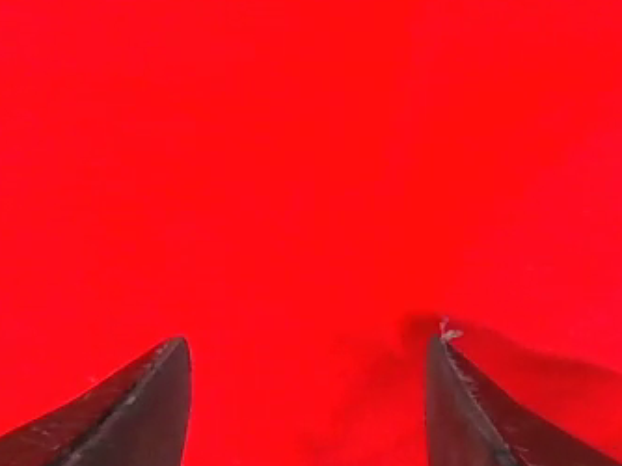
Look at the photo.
[INFO] gap fingertips the cloth at pixel x=283, y=94 (meters): 0.065
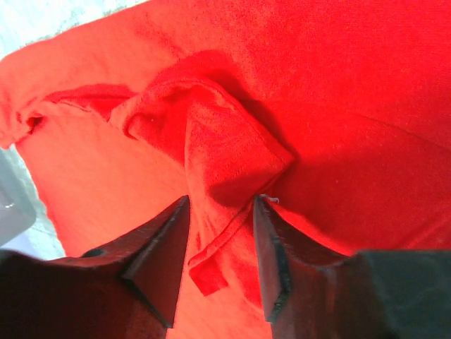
[INFO] gap fingertips the cloth at pixel x=309, y=104 (meters): 0.068
